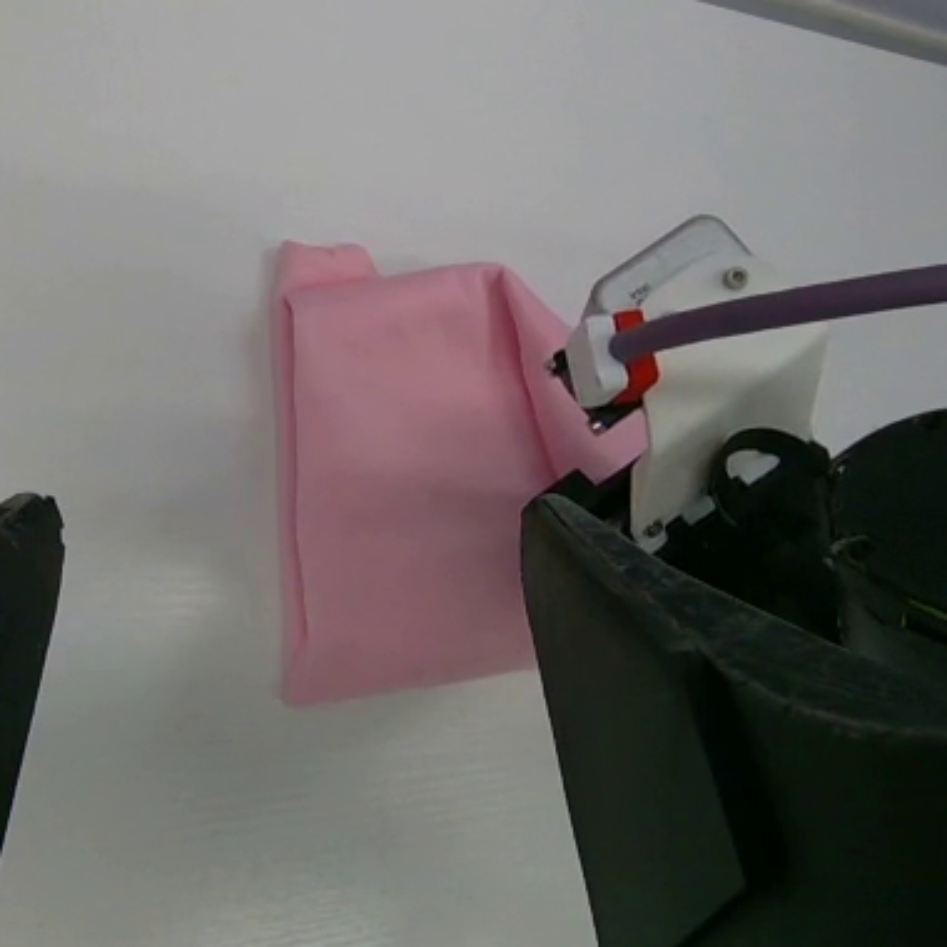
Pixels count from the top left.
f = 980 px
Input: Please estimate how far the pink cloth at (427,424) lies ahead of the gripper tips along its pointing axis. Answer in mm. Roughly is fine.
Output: 171mm
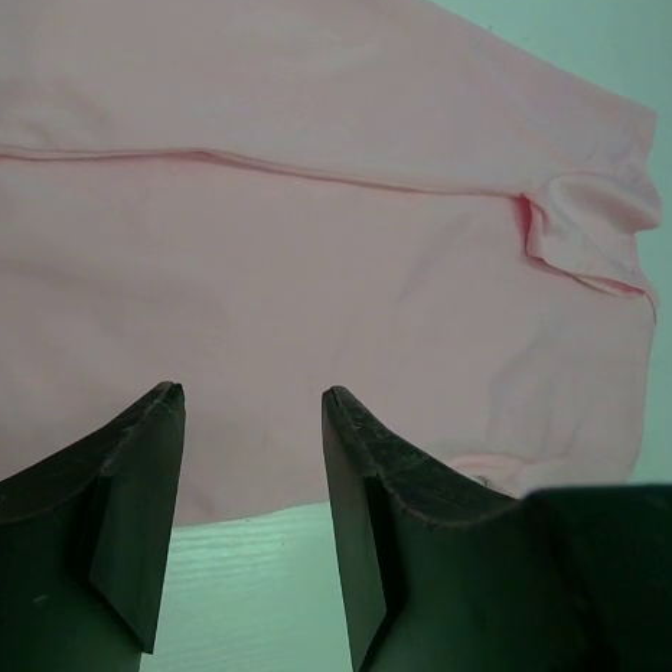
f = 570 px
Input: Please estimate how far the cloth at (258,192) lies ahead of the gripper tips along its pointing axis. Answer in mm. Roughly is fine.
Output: 158mm
